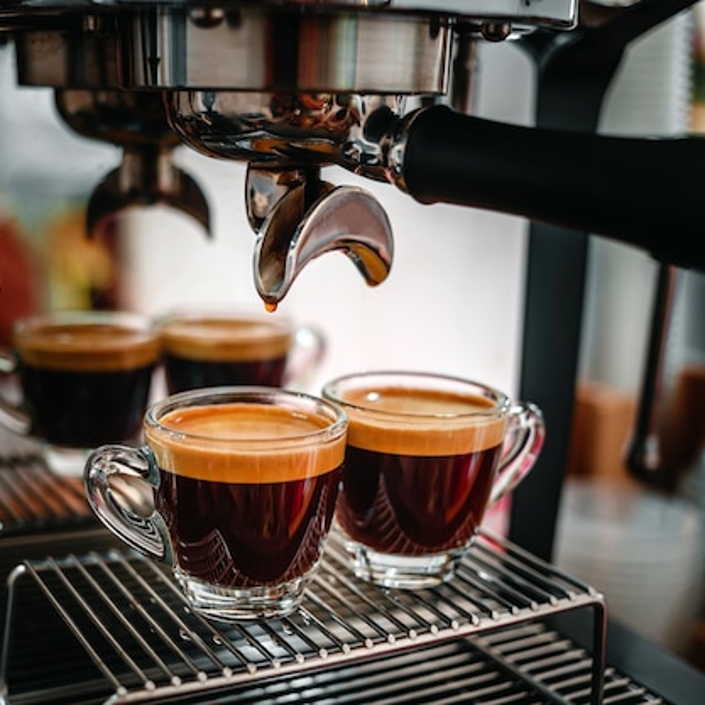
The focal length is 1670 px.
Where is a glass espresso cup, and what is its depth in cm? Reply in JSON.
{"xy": [227, 496], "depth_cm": 50.4}
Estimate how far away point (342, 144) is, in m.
0.484
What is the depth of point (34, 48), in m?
0.550
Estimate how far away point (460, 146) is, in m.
0.449
